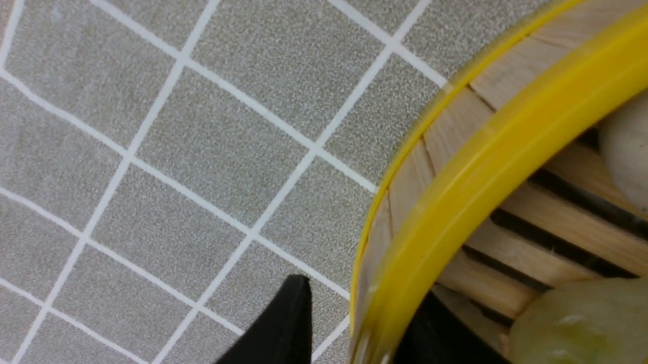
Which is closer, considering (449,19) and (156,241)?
(449,19)

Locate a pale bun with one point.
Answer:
(627, 146)

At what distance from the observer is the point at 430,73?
13.7 cm

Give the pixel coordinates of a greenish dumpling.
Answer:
(582, 323)

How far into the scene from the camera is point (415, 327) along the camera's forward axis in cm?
8.9

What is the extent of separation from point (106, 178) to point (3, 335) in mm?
94

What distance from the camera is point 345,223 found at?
0.158 m

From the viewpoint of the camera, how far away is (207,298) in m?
0.175

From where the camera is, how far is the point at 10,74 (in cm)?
15.1

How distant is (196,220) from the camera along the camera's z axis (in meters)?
0.163

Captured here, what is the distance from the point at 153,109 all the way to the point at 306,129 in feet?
0.165

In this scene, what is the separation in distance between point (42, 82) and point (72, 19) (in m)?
0.024

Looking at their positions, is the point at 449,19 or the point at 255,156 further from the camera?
the point at 255,156

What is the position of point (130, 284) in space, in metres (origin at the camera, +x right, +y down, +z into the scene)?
(-0.077, 0.036, 0.176)

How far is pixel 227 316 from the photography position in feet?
0.581

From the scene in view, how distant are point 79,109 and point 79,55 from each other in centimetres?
1.8

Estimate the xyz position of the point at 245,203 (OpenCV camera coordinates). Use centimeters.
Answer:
(-3.0, 0.5, 15.9)

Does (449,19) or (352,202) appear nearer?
(449,19)

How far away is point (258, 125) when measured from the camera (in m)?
0.148
